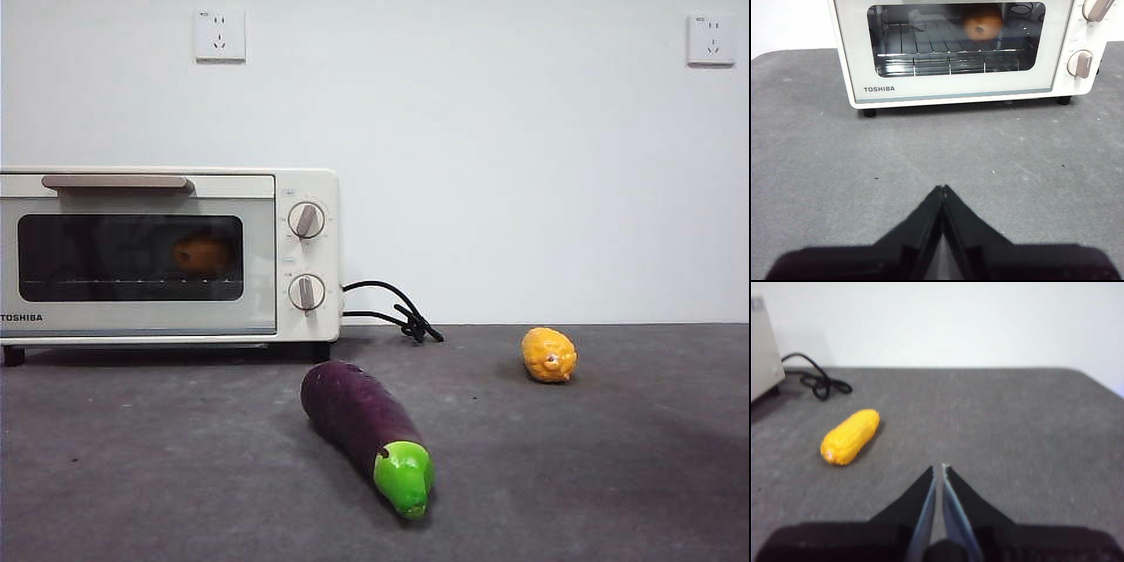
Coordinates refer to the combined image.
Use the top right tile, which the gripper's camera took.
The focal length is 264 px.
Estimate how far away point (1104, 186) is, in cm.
28.6
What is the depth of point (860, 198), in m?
0.28
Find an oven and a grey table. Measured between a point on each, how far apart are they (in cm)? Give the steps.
Oven: at (955, 93), depth ≈ 38.7 cm
Grey table: at (839, 162), depth ≈ 32.0 cm
Gap across the image ≈ 17.3 cm
Depth gap = 38.7 - 32.0 = 6.7 cm
Total distance = √(gap across the image² + depth gap²) = √(17.3² + 6.7²) = 18.6 cm
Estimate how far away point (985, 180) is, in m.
0.29
